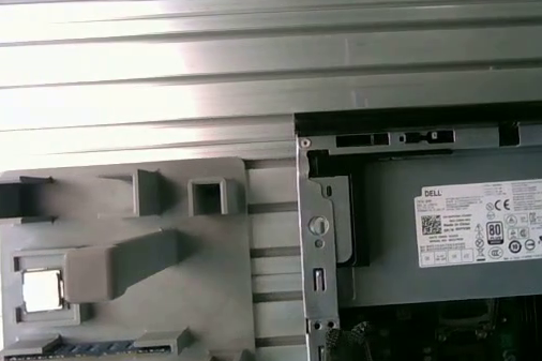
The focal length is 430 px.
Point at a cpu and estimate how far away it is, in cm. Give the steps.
Pixel: (41, 290)
Endpoints: (40, 268), (45, 311)
Size in the image = √((45 - 40)² + (311 - 268)²) = 43 px
Real size ≈ 3.6 cm
Distance = focal length · real size / size in the image = 430 · 3.6 / 43 = 36.0 cm
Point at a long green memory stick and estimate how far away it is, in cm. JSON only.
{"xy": [85, 349], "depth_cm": 35.5}
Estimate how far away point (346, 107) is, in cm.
38.7
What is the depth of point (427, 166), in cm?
22.7
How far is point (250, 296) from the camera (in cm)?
37.5
